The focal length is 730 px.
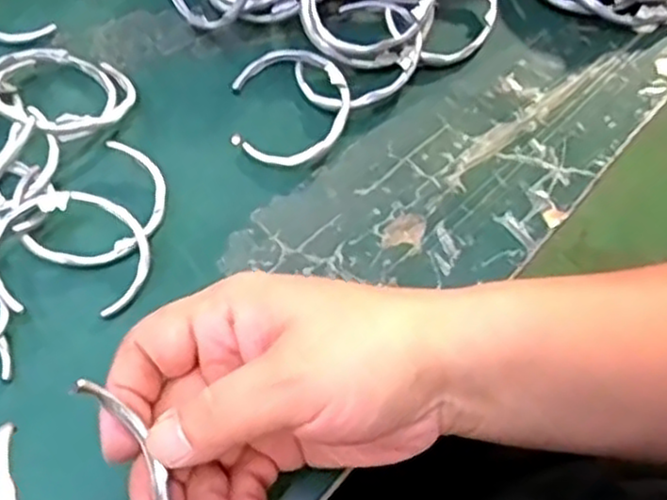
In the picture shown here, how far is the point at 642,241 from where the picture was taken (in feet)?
3.796

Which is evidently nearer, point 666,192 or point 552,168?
point 552,168

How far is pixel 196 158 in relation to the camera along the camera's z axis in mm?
346

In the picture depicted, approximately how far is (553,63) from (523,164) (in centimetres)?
6.4

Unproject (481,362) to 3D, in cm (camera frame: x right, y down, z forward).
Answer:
(4.8, 3.7, 24.5)

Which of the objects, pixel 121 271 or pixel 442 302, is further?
pixel 121 271

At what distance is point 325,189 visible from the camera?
342mm

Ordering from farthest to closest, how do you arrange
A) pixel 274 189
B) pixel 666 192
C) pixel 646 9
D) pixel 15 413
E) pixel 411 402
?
pixel 666 192 > pixel 646 9 > pixel 274 189 > pixel 15 413 > pixel 411 402

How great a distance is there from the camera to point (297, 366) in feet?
0.724

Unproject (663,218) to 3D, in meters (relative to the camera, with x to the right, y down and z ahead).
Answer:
(0.510, -0.049, 1.193)

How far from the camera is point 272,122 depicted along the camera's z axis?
1.167 feet

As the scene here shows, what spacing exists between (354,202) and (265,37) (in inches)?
4.25

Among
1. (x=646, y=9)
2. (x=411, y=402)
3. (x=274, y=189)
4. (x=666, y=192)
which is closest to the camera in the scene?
(x=411, y=402)

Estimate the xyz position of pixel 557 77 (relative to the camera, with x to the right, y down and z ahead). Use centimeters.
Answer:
(11.0, -8.6, 37.6)

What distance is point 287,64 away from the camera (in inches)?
14.55

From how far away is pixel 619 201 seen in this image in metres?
1.174

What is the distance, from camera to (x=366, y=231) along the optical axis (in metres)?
0.332

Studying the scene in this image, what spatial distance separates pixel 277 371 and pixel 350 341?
0.024m

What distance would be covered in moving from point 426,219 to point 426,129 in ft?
0.164

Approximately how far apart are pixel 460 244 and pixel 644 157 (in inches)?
39.17

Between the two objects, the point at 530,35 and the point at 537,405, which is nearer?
the point at 537,405

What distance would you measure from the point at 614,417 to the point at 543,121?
0.504 feet

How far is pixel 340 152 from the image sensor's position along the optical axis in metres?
0.350
